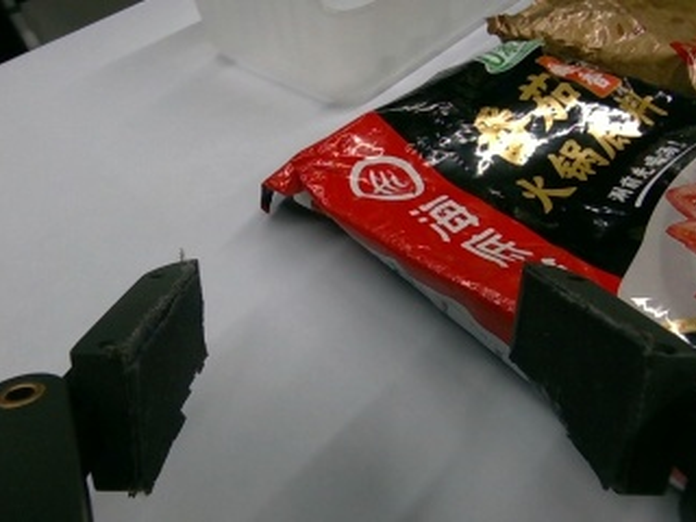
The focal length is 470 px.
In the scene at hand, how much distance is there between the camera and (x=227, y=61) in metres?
0.294

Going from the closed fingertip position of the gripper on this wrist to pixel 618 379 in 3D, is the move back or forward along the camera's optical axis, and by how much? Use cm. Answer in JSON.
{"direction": "back", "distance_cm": 4.1}

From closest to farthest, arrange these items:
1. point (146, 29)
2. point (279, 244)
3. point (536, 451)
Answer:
point (536, 451)
point (279, 244)
point (146, 29)

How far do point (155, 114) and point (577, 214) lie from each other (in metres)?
0.222

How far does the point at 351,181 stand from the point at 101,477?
0.399ft

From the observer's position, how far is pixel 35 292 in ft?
0.593

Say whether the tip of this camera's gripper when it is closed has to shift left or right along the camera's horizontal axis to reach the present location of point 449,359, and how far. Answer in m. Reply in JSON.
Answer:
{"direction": "right", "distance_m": 0.029}

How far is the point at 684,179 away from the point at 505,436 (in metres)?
0.106

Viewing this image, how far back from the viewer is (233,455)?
5.29 inches

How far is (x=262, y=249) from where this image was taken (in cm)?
18.7

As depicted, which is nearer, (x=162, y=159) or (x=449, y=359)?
(x=449, y=359)

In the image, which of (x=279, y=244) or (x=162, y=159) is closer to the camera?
(x=279, y=244)

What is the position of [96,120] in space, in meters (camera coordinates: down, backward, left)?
(-0.081, -0.263, 0.145)

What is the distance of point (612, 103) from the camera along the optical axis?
0.618 feet

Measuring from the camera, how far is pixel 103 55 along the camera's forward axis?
1.049 ft

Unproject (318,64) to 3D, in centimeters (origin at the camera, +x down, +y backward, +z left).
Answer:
(-9.7, -23.3, 1.5)

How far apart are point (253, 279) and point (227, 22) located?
167mm

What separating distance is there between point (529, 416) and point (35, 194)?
235 millimetres

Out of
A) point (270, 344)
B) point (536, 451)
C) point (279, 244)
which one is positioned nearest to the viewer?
point (536, 451)

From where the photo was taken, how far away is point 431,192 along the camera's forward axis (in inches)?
6.54

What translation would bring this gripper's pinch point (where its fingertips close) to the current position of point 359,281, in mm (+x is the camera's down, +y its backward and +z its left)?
(0, -59, -2)

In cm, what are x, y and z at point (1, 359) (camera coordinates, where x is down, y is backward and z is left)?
(3.6, -16.0, 12.4)

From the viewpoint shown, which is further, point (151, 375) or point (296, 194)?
point (296, 194)

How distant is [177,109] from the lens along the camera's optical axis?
0.262 meters

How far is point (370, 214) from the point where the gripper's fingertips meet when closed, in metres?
0.047

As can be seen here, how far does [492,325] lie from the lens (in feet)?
0.430
